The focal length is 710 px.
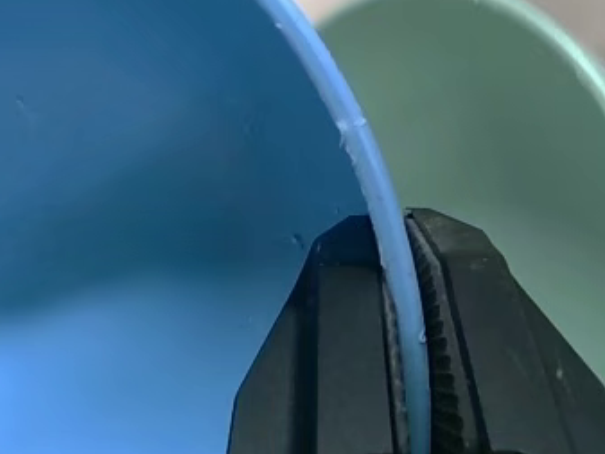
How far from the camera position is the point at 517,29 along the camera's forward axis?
172mm

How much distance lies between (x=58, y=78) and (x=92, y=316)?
0.147 feet

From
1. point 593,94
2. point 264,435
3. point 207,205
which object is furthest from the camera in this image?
point 593,94

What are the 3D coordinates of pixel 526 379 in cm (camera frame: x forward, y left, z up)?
(6.3, -2.0, -1.4)

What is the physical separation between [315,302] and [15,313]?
8.9 cm

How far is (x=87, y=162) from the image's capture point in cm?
12.4

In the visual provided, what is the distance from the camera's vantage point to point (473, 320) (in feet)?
0.222

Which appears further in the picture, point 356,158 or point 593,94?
point 593,94

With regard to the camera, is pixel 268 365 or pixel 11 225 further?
pixel 11 225

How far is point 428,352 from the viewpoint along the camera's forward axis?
70 millimetres

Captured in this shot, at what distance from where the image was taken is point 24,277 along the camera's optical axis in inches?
5.41

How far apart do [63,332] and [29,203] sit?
0.025 metres

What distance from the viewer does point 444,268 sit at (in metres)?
0.073

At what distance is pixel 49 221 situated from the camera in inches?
5.21

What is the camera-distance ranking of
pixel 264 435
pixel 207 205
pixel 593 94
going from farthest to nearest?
pixel 593 94 > pixel 207 205 > pixel 264 435

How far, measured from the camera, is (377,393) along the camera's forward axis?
6.3 cm

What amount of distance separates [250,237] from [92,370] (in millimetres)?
44

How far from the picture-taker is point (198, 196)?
0.382ft

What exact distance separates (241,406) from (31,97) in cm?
7.9

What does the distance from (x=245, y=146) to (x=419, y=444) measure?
0.054 meters

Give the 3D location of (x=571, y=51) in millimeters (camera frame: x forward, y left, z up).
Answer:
(162, -63, 42)

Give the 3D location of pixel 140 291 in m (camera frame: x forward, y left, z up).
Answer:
(0.128, 0.029, -0.011)
